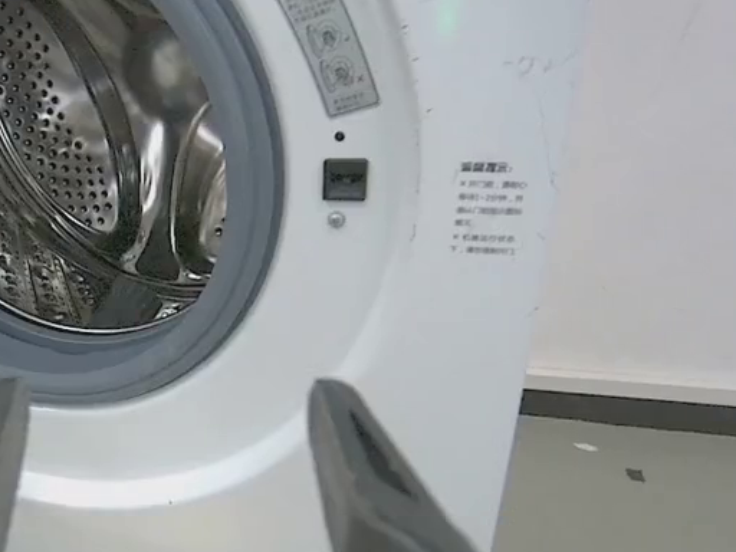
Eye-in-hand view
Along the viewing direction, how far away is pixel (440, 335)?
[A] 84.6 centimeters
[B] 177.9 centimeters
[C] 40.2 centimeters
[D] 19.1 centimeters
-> [C]
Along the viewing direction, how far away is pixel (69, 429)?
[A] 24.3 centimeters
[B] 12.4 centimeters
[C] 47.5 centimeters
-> [C]
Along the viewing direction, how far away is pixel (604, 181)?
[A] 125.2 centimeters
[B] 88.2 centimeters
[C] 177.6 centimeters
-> [B]
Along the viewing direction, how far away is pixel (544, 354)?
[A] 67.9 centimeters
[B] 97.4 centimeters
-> [B]
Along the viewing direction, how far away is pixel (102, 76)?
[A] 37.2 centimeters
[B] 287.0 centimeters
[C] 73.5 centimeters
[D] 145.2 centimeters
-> [C]
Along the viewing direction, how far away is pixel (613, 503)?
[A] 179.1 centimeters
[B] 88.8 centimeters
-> [B]
